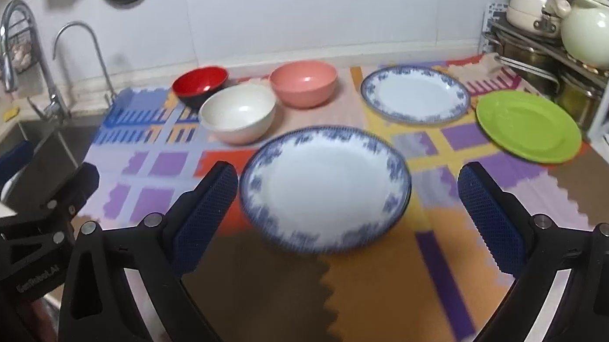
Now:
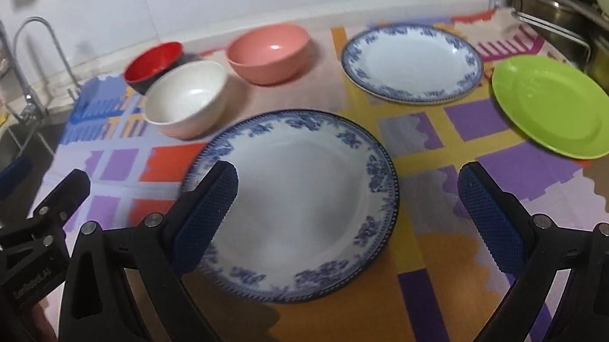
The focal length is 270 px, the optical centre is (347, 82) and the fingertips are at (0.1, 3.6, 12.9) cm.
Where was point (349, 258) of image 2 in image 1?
[379, 222]
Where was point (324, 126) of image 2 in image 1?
[353, 138]
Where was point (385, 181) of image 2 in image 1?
[401, 173]
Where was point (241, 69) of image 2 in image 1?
[281, 94]
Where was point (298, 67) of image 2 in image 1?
[327, 96]
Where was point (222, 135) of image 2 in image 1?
[270, 143]
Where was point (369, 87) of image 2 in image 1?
[383, 113]
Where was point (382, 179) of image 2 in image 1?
[398, 172]
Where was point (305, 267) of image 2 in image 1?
[347, 230]
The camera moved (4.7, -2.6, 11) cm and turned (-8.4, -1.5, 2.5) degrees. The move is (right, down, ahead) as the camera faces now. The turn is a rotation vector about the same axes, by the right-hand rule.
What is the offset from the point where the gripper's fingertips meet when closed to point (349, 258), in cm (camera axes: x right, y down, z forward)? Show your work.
In image 1: (379, 222)
Lens distortion: too large to triangulate
Depth by eye ≈ 17.8 cm
Right of the camera ≈ 0.1 cm
Down from the camera ≈ 13.7 cm
From the fingertips = (right, down, depth) - fingertips = (0.1, 13.7, 17.8) - (0.1, 3.6, 12.9) = (0.0, 10.1, 4.9) cm
If I closed now, would that point be between the fingertips? no
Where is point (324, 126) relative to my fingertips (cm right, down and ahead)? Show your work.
In image 1: (353, 138)
Lens distortion: small
Without the rotation = (353, 138) rotated by (8.4, 1.5, -2.5) degrees = (361, 97)
Parallax in x = 361 - 324 = 37 px
Pixels from centre = 361 - 347 = 14 px
Depth = (focal length * move right - pixels from centre * move ahead) / parallax = (270 * 4.7 - 14 * 11) / 37 = (1269 - 154) / 37 = 1115 / 37 = 30.1 cm
Right of the camera = (x - centre x) * depth / focal length = (324 - 347) * 30.1 / 270 = -2.6 cm
Down from the camera = (y - centre y) * depth / focal length = (126 - 82) * 30.1 / 270 = 4.9 cm
From the fingertips = (right, down, depth) - fingertips = (-2.6, 4.9, 30.1) - (0.1, 3.6, 12.9) = (-2.7, 1.3, 17.2) cm
If I closed now, would that point be between the fingertips? no
